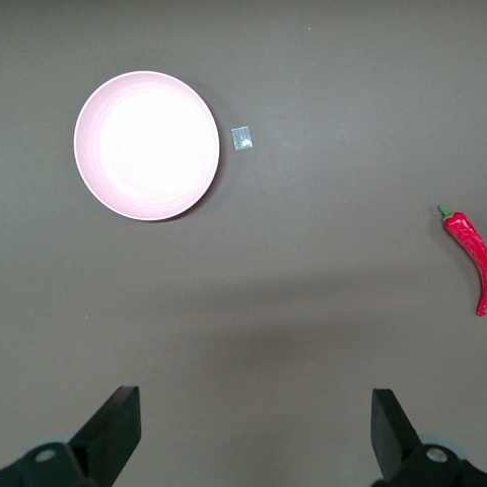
Q: Robot gripper fingers open to 10 centimetres: is the pink plate at x=147, y=146 too wide to fit between them? Yes or no?
A: yes
Q: For the pink plate at x=147, y=146 to end up at the red chili pepper, does it shift right or left?
A: right
Q: The pink plate at x=147, y=146 stays where it is. Does the red chili pepper need to move up or down in the image to get there?
A: up
